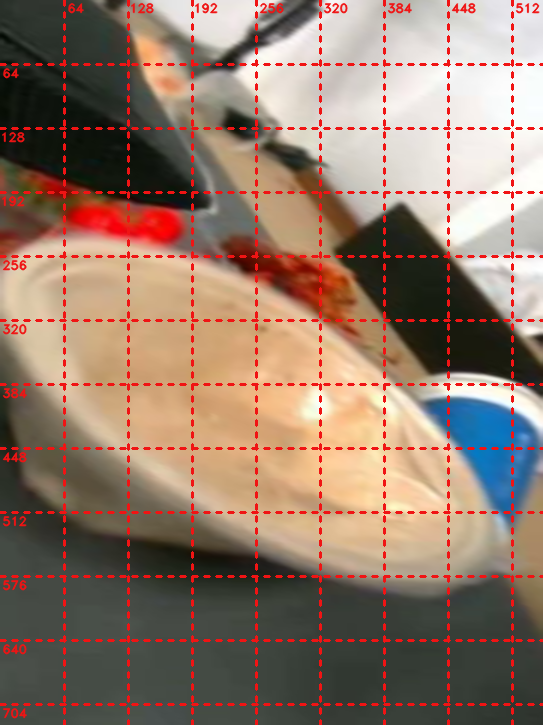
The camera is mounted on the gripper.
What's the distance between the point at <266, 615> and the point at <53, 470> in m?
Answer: Approximately 0.104 metres.
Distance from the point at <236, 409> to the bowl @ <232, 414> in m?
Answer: Approximately 0.004 metres.
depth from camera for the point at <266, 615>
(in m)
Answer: Approximately 0.281 metres.
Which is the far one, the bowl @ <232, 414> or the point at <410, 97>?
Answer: The point at <410, 97>.
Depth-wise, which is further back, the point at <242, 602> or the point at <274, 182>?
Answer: The point at <274, 182>.
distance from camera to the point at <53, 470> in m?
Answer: Approximately 0.236 metres.
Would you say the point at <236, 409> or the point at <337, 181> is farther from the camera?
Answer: The point at <337, 181>.
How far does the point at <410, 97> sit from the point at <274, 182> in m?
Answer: Approximately 0.223 metres.
